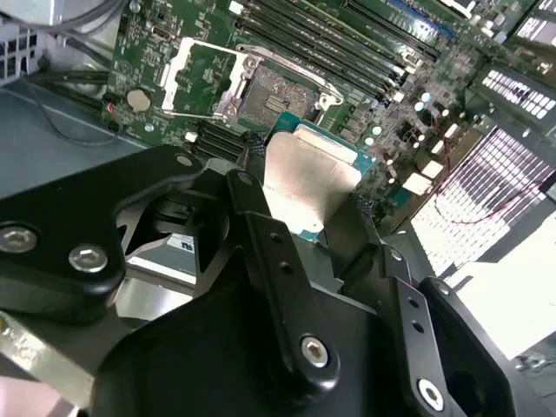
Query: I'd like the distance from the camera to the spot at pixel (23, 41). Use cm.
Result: 27.2 cm
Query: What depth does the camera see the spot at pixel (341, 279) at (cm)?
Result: 14.1 cm
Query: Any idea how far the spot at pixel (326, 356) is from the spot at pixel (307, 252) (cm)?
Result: 26.7 cm
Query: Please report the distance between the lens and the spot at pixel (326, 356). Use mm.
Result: 62 mm
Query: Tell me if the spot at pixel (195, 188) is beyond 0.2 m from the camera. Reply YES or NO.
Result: NO
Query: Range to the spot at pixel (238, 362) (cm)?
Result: 6.0 cm
